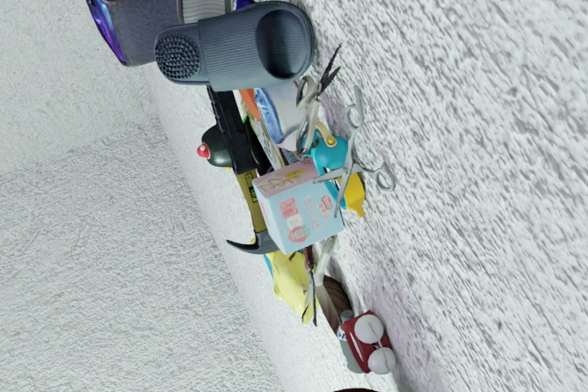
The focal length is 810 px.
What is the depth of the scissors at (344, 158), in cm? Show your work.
Opposite edges: (315, 92), (364, 216)
Actual span parallel to the image plane ≈ 14.4 cm
Apparent span = √((364 - 315)² + (216 - 92)²) = 133 px
Distance from the camera = focal length × actual span / apparent span = 810 × 14.4 / 133 = 87.7 cm
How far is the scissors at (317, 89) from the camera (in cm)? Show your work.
Opposite edges: (339, 43), (298, 155)
Actual span parallel to the image plane ≈ 13.2 cm
Apparent span = √((339 - 298)² + (155 - 43)²) = 119 px
Distance from the camera = focal length × actual span / apparent span = 810 × 13.2 / 119 = 89.8 cm
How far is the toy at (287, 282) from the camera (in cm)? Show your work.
Opposite edges: (283, 253), (304, 324)
Actual span parallel to the image plane ≈ 13.4 cm
Apparent span = √((304 - 283)² + (324 - 253)²) = 74 px
Distance from the camera = focal length × actual span / apparent span = 810 × 13.4 / 74 = 146.7 cm
